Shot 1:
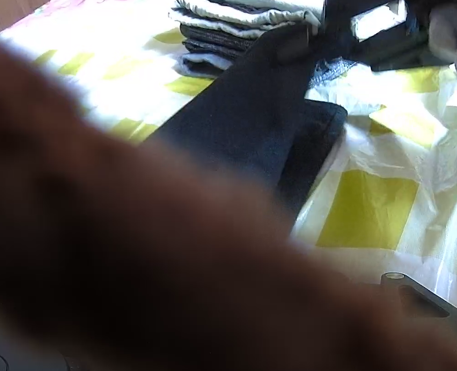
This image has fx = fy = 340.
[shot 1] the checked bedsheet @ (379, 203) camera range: 7.4 inches.
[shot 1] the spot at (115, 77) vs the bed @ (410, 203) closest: The bed @ (410, 203).
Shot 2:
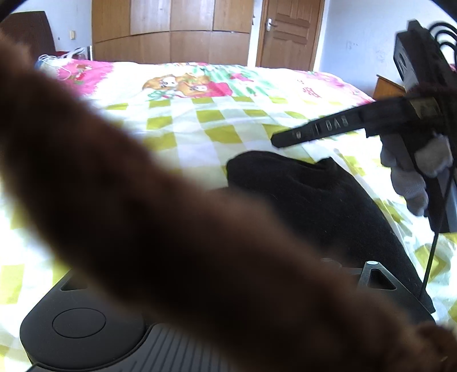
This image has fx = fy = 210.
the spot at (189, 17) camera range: 59.9 inches.
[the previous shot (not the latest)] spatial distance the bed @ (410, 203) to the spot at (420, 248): 1.3 inches.
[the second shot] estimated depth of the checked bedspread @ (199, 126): 15.4 inches.
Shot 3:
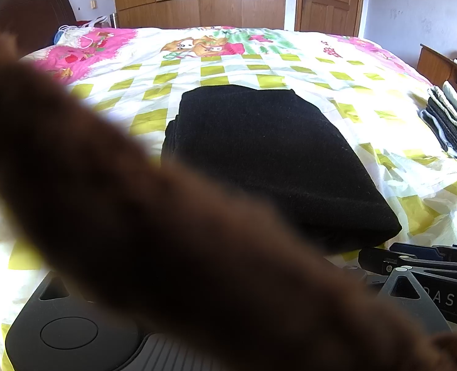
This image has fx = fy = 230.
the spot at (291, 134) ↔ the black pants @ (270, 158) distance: 2.0 inches.
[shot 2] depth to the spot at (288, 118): 18.3 inches.
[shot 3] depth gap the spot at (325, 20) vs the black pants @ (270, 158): 79.0 inches.
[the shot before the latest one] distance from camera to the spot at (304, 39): 90.7 inches.
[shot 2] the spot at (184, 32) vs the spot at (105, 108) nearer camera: The spot at (105, 108).
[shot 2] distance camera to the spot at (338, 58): 85.1 inches.
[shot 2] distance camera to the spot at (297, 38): 90.1 inches.
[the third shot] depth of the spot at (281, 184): 6.8 inches.
